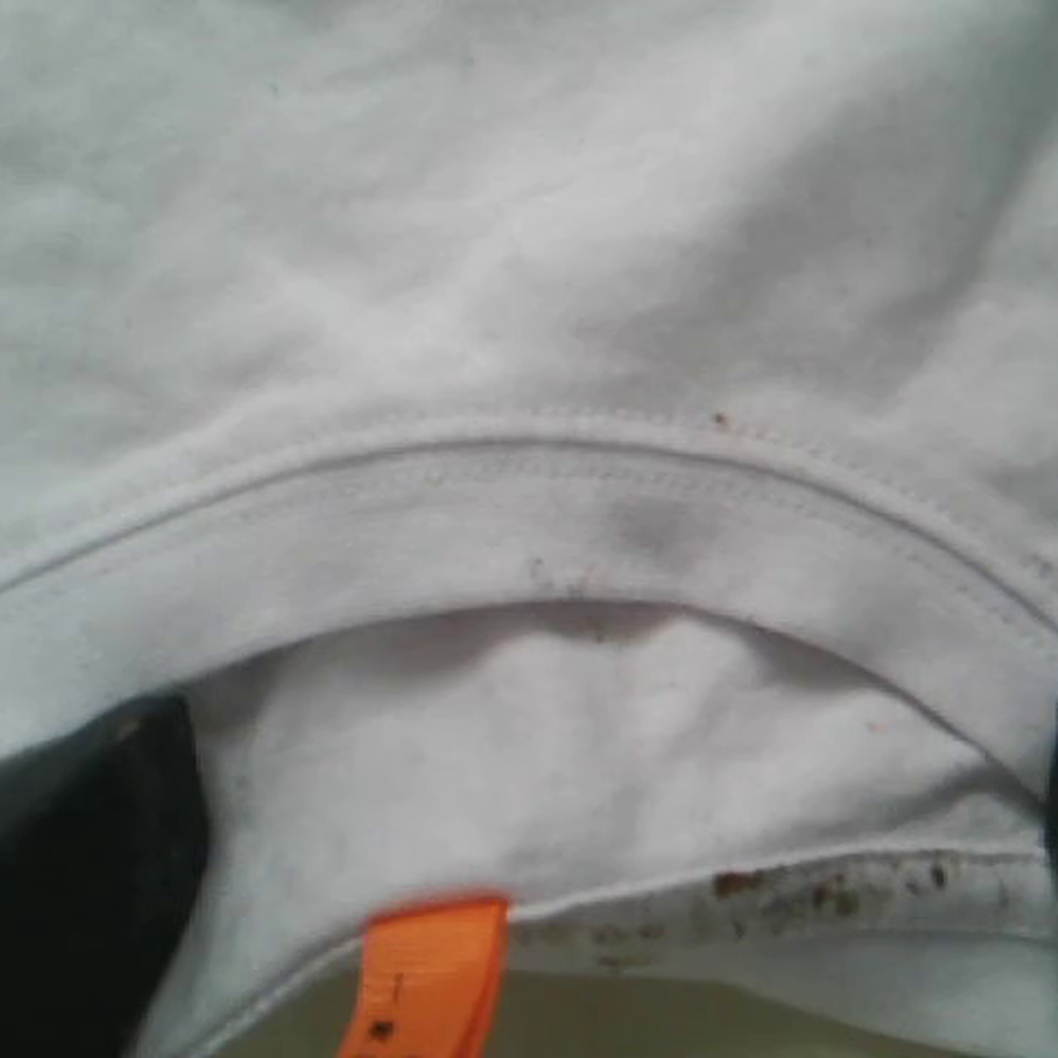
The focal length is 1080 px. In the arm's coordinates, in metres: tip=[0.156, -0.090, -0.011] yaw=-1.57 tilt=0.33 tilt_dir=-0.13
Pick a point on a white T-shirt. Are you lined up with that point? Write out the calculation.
White T-shirt: at (851, 351)
Spot straight below the gripper: (626, 769)
Offset right in the image ≈ 0.026 m
Offset up in the image ≈ 0.047 m
Image right, in the arm's axes = (cos(yaw), sin(yaw)) = (cos(-1.57), sin(-1.57)) = (0.001, -1.000)
Image up, in the arm's axes = (-sin(yaw), cos(yaw)) = (1.000, 0.001)
Move = offset right × image right + offset up × image up = 0.026 × (0.001, -1.000) + 0.047 × (1.000, 0.001) = (0.047, -0.026) m
Goal = tip + move = (0.156, -0.090) + (0.047, -0.026) = (0.203, -0.116) m
Distance to move = √(0.047² + (-0.026)²) = 0.054 m
Lined up (within 0.02 m)? 0.054 ≥ 0.02, so no
